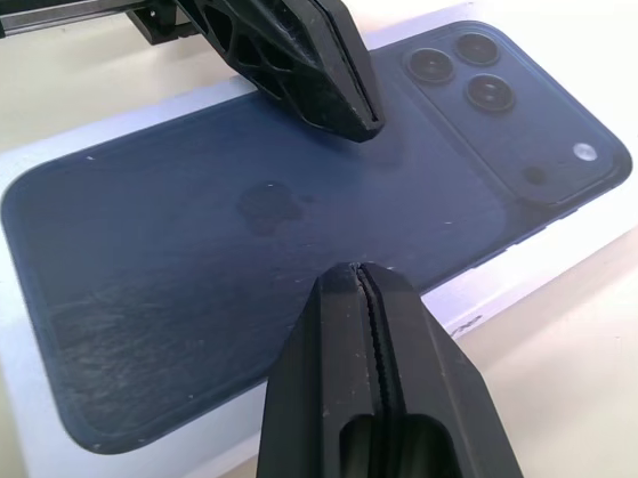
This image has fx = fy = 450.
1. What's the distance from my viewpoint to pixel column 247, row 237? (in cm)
about 10.8 centimeters
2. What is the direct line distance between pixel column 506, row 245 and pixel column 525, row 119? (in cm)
about 4.7 centimeters
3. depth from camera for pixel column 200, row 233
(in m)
about 0.107 meters
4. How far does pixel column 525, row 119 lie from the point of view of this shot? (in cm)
about 13.7 centimeters
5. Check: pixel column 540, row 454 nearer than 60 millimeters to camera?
no
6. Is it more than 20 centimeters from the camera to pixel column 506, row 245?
no
